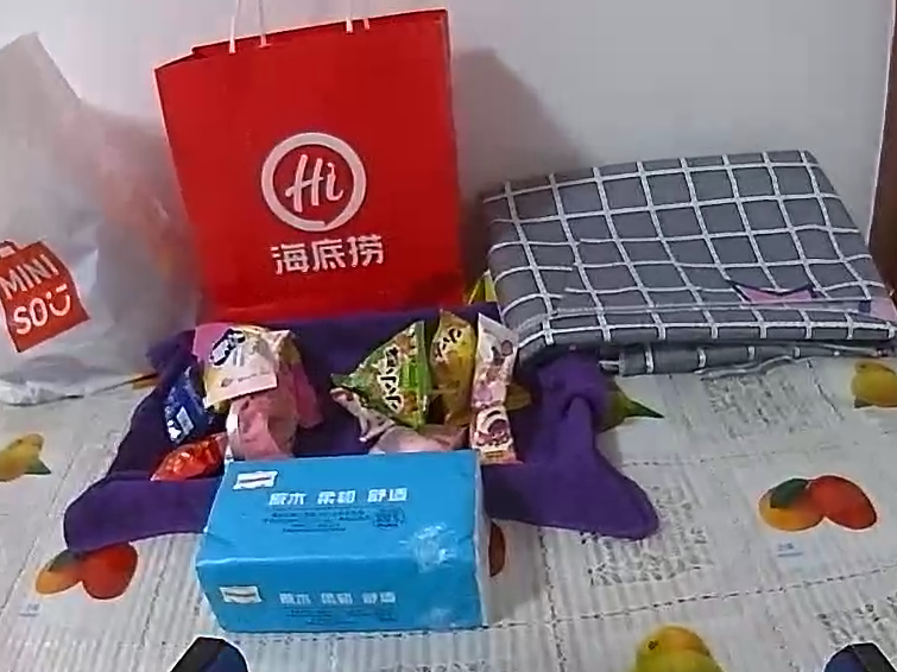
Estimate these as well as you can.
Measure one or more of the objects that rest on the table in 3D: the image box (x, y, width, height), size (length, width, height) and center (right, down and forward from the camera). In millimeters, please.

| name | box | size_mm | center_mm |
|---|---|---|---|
| blue tissue box | [196, 451, 291, 182] | [151, 79, 60] | [-57, 117, 391] |

